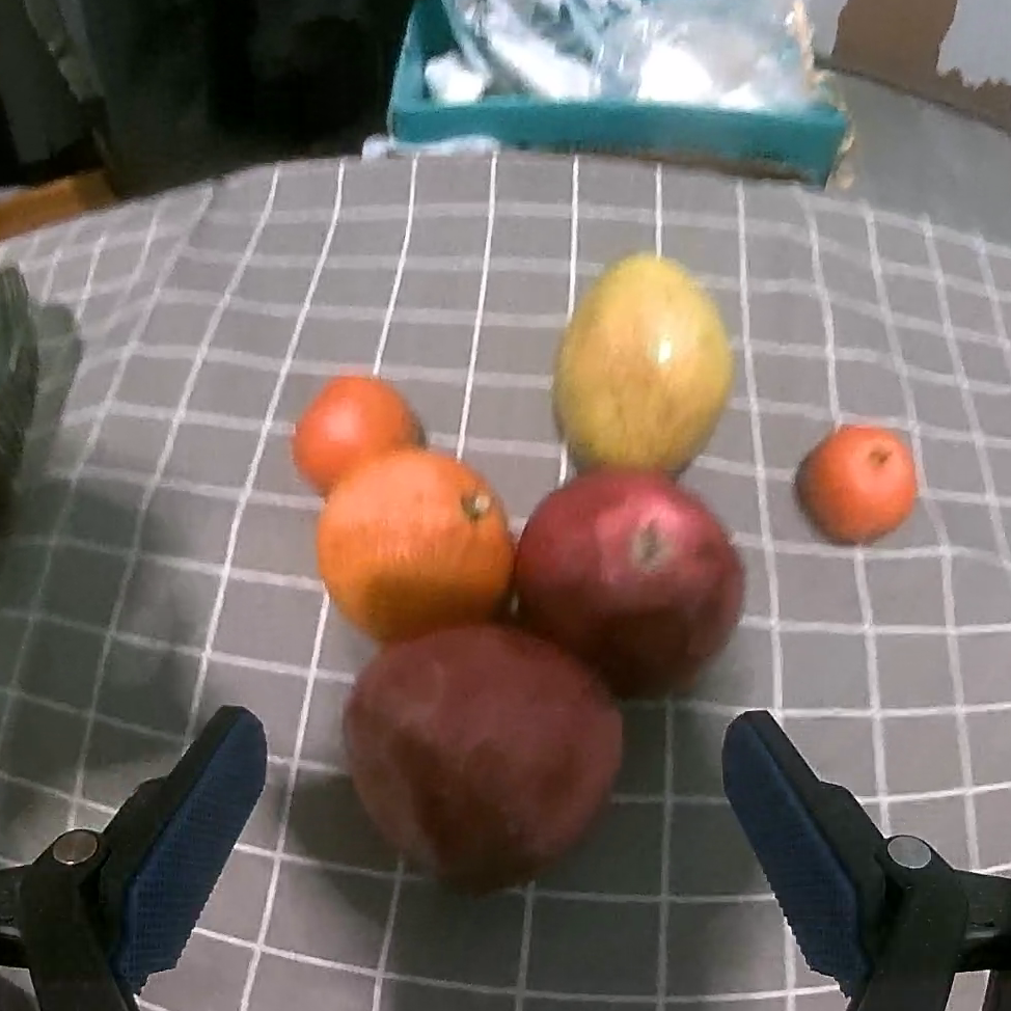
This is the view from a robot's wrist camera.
- From where the camera stands, is the red apple @ <629, 580> or the small orange fruit @ <857, 482> closer?
= red apple
- What's the dark red fruit @ <484, 757>'s width in cm? Digits only.
= 6.6
- Which has the larger depth value, the big yellow-green mango @ <643, 362> or the dark red fruit @ <484, 757>?
= big yellow-green mango
- how far the red apple @ <629, 580> from the big orange @ <414, 544>
(in cm) Digits only.
= 5.9
